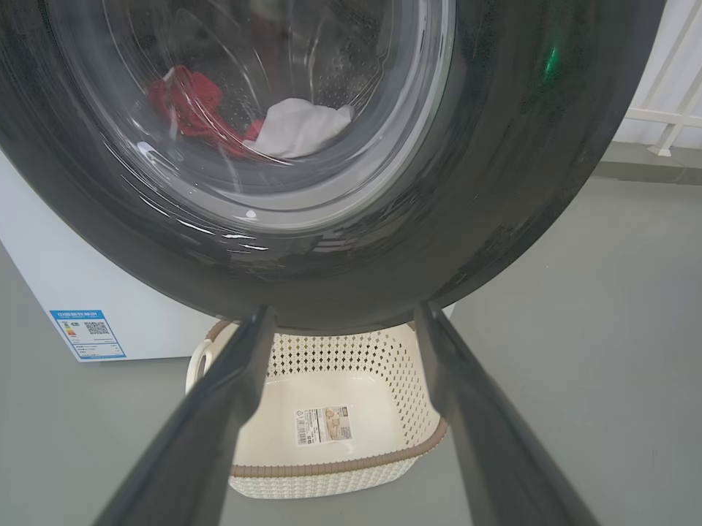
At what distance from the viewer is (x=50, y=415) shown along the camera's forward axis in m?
0.482

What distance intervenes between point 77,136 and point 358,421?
476 mm

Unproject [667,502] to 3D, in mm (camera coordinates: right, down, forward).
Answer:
(428, 325, 472)

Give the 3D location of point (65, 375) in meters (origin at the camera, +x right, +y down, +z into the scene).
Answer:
(-0.439, 0.173, 0.528)

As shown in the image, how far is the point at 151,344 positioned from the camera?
0.527m

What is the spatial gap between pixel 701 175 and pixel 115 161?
65.94 inches

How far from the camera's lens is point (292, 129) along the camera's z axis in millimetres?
420

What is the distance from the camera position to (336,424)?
1.676ft

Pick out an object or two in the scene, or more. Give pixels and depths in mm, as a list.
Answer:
- clothes (191, 101): 385 mm

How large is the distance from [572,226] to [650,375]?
46.9 centimetres

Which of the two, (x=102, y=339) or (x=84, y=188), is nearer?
(x=84, y=188)

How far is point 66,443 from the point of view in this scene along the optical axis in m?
0.457

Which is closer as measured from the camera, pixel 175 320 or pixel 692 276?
pixel 175 320

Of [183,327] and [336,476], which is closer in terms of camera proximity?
[336,476]

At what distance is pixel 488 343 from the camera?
65.6 cm

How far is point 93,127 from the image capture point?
30.6 centimetres

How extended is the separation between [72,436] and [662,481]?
81.9cm

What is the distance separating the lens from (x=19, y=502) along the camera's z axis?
40.0cm
